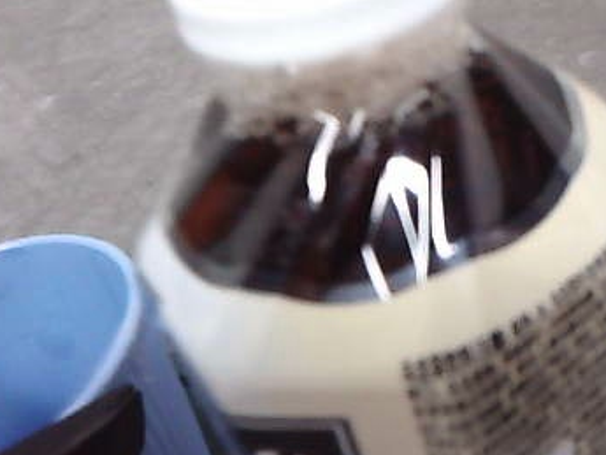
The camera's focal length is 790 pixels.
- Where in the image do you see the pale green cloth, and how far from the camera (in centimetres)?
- No pale green cloth in this image
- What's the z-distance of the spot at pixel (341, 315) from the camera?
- Approximately 8.3 centimetres
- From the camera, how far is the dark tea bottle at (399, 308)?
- Approximately 8.2 centimetres
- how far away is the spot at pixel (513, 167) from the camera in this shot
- Approximately 8.5 centimetres
